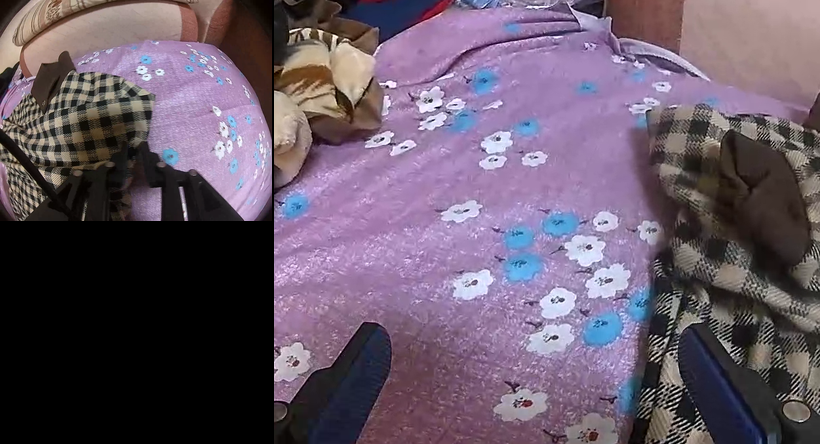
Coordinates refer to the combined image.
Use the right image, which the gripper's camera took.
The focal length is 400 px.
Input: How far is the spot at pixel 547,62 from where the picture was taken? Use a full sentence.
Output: The range from the camera to the spot at pixel 547,62 is 15.5 in.
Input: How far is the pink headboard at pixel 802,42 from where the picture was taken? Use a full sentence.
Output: The range from the camera to the pink headboard at pixel 802,42 is 15.5 in.
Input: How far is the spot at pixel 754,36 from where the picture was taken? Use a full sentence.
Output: The range from the camera to the spot at pixel 754,36 is 16.2 in.
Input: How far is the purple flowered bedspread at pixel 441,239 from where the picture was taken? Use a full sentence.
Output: The range from the camera to the purple flowered bedspread at pixel 441,239 is 9.3 in.
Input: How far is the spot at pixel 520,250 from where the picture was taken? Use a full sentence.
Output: The range from the camera to the spot at pixel 520,250 is 9.3 in.
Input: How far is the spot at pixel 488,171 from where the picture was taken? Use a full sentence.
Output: The range from the camera to the spot at pixel 488,171 is 11.2 in.
